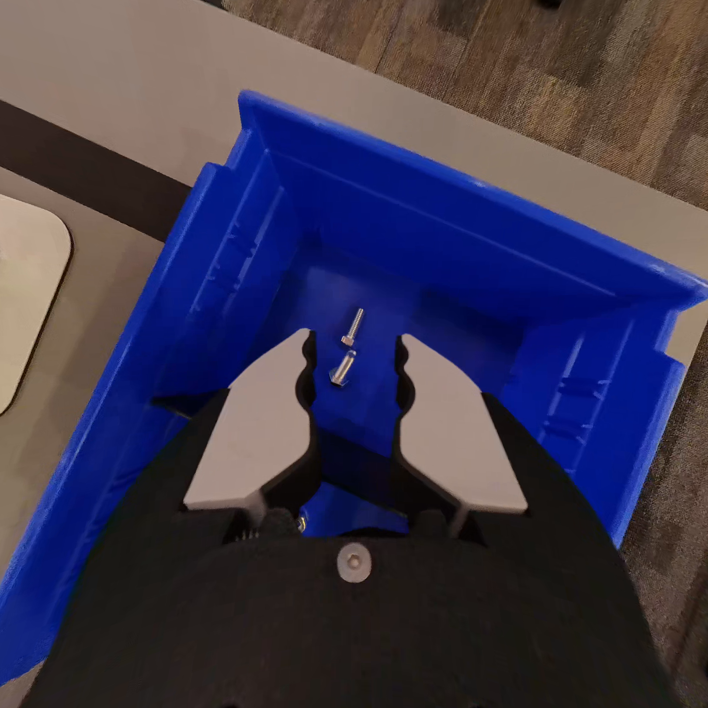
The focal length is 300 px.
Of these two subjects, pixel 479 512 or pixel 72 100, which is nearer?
pixel 479 512

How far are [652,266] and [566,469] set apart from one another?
0.315 ft

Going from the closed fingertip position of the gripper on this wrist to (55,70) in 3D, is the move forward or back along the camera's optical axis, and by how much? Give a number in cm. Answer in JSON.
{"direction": "forward", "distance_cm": 9.0}

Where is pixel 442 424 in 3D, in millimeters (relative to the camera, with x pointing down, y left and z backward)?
(19, -24, -82)

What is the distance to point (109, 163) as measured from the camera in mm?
231

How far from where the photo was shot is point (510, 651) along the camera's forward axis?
0.135ft

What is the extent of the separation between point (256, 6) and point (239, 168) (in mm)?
1448

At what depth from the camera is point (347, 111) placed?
23.3 centimetres

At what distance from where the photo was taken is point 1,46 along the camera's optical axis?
0.236 meters

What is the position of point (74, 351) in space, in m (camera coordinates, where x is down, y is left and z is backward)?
(-0.002, 0.211, -0.225)

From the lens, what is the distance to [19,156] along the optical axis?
0.232m

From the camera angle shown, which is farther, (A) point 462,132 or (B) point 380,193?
(A) point 462,132

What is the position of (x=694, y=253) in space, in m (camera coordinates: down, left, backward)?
(-0.076, -0.256, -0.224)

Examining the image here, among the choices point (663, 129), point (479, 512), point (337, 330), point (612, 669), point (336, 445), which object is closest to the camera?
point (612, 669)

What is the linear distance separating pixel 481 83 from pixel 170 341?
1363 millimetres

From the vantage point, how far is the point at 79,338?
0.738ft

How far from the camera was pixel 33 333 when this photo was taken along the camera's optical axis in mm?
222

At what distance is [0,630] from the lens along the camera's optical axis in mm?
120

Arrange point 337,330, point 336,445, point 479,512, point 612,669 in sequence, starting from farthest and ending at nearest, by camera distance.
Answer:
point 337,330 > point 336,445 > point 479,512 > point 612,669

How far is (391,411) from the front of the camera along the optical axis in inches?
8.60

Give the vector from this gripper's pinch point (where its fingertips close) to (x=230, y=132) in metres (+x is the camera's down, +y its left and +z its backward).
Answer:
(-0.165, 0.097, -0.087)

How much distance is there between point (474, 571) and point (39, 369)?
1.022 ft

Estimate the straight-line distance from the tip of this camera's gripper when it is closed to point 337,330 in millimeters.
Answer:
78

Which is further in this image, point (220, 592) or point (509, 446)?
point (509, 446)

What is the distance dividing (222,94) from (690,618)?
5.589 ft

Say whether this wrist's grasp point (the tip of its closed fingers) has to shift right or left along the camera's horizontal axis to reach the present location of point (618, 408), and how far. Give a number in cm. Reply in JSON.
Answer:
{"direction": "right", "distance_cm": 11.7}

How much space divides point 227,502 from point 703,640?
166.0cm
